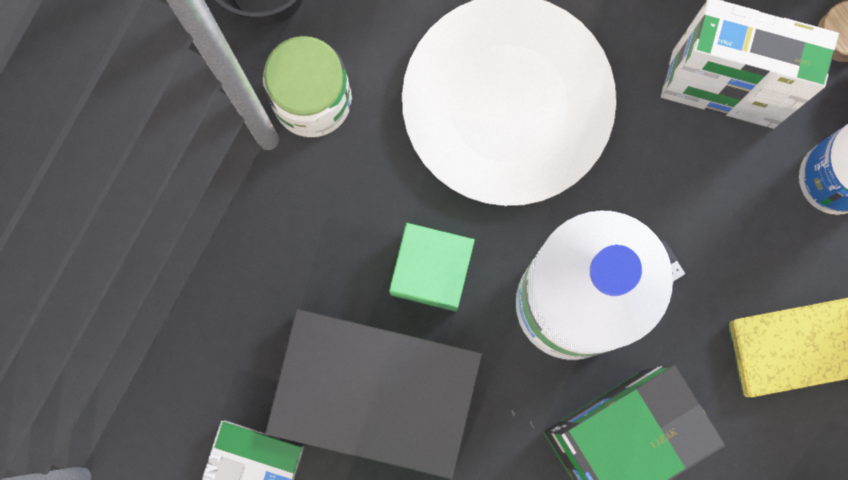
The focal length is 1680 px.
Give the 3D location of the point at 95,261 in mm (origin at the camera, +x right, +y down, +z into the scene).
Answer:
(-202, 13, 1036)

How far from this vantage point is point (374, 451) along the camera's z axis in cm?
125.2

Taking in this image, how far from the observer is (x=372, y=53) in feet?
4.348

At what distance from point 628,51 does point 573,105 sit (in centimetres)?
6.3

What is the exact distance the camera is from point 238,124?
3.858 feet

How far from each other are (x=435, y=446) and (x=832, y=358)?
0.307m

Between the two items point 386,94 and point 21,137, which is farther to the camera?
point 386,94

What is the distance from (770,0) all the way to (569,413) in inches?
14.25

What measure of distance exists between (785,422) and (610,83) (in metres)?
0.294

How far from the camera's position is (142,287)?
45.85 inches

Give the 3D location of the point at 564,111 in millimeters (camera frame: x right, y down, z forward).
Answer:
(110, -100, 1316)

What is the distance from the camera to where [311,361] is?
125.9 centimetres

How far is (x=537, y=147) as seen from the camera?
1313 millimetres

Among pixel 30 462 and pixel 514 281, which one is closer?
pixel 30 462

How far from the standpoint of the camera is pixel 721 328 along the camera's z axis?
4.274 feet

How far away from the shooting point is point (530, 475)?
129.2cm

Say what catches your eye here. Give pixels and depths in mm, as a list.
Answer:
- bottle [594, 286]: 1011 mm
